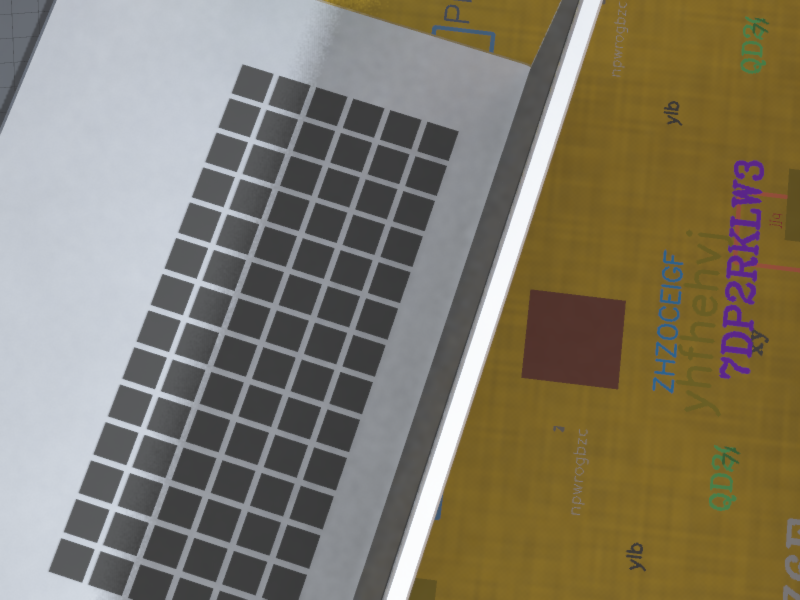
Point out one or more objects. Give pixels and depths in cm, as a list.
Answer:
- laptop (253, 290): 94.5 cm

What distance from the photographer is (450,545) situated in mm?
924

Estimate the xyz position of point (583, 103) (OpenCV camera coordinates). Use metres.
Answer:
(0.091, -0.097, 0.992)

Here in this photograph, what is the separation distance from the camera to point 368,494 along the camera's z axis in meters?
0.917

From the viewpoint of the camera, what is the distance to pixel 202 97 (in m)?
0.975

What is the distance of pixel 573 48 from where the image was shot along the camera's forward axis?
75.1cm

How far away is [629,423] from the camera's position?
3.095ft

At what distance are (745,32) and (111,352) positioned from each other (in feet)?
1.162

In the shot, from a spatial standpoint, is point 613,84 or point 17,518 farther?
point 613,84

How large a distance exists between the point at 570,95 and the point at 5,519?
1.121 ft

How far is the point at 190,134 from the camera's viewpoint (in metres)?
0.969

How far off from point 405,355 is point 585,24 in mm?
235

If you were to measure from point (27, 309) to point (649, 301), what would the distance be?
29.6 cm

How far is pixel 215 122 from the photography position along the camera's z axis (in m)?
0.971

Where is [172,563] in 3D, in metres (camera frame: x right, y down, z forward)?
(-0.103, 0.119, 0.905)

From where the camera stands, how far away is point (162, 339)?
93.6 centimetres
